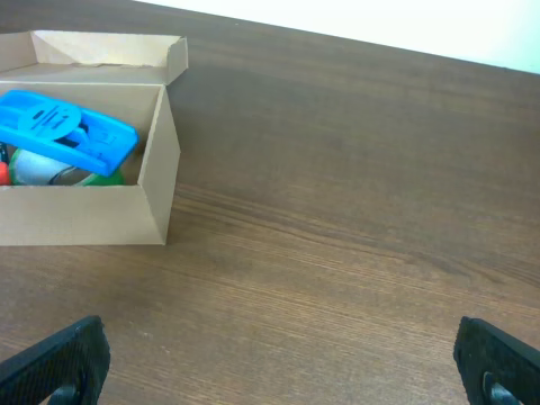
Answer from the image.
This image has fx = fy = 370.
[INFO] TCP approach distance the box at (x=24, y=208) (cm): 21
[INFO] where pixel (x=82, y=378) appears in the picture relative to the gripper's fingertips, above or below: below
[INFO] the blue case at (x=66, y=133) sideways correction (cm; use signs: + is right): -20
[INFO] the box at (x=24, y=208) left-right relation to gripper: left
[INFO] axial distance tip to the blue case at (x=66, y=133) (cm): 25
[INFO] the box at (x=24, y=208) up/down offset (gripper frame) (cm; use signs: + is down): 6
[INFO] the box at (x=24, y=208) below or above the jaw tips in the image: above
